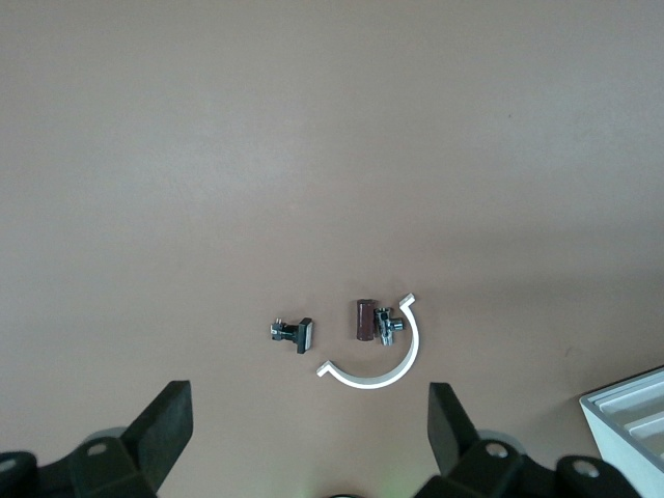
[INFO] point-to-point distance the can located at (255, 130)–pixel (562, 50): no can visible
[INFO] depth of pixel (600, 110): 58.4 centimetres
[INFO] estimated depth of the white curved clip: 64.7 centimetres
